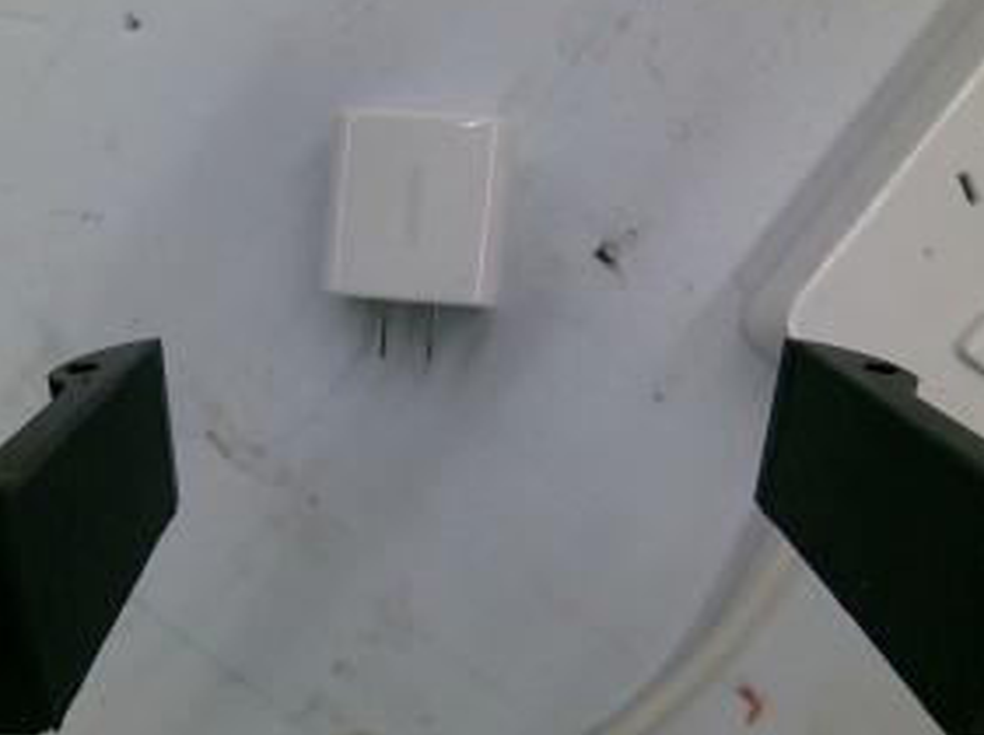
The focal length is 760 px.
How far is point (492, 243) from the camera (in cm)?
19.1
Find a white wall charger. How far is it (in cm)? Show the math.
Pixel: (418, 211)
Opposite edges: (331, 226), (499, 238)
Size in pixels = √((499 − 331)² + (238 − 226)²) = 168 px
Real size ≈ 4.3 cm
Depth = focal length × real size ÷ size in pixels = 760 × 4.3 ÷ 168 = 19.5 cm
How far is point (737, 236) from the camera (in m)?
0.212
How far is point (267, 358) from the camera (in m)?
0.226
